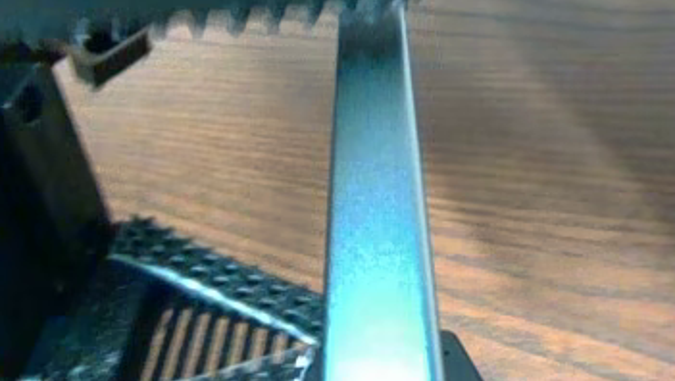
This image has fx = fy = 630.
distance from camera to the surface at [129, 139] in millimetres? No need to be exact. approximately 451mm
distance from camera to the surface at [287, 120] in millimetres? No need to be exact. approximately 400mm
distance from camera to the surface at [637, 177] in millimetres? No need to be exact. approximately 294mm
